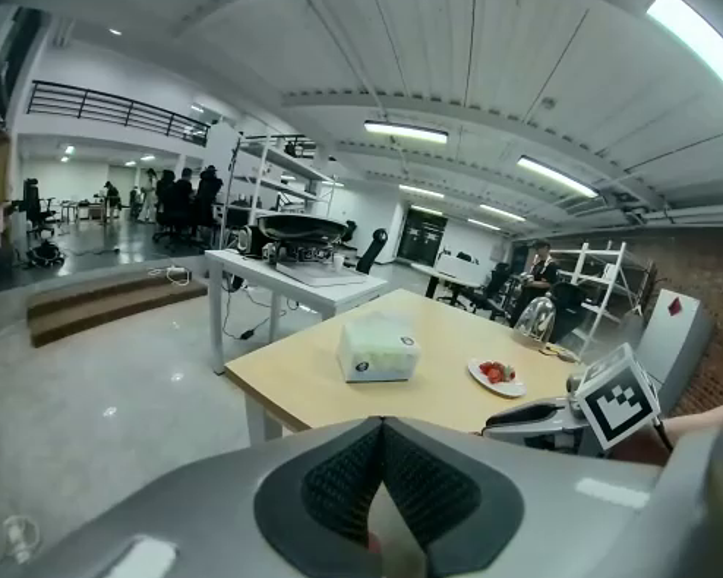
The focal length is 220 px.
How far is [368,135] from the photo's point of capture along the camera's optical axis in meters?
3.740

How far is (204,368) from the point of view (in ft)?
4.031

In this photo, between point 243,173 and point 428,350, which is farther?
point 243,173

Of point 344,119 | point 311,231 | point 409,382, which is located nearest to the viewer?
point 409,382

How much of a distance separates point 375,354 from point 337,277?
0.592m

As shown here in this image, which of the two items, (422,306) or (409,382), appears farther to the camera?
(422,306)

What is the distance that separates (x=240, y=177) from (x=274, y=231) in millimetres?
2639

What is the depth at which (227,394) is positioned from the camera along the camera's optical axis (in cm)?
109.1

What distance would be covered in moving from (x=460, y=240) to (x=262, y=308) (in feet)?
14.016

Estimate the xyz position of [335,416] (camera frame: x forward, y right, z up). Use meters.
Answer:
(0.273, -0.037, -0.174)

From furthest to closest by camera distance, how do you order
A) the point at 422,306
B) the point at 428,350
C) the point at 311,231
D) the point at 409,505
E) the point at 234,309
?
the point at 234,309, the point at 422,306, the point at 311,231, the point at 428,350, the point at 409,505

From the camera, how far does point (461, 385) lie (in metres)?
0.406

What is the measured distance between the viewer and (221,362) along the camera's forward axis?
1215 millimetres

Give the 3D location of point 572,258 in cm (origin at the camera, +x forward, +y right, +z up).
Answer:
(315.0, 395.8, 68.9)

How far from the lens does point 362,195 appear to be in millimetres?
5244

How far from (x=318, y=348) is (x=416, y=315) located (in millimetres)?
474

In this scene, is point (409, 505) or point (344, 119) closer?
point (409, 505)

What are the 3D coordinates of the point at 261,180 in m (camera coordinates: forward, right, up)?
(2.680, -1.315, 1.432)

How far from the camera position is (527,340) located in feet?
2.420

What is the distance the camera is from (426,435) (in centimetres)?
7.9

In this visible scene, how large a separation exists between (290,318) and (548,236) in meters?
5.434

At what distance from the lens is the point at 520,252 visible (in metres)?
4.171

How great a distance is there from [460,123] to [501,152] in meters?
0.949
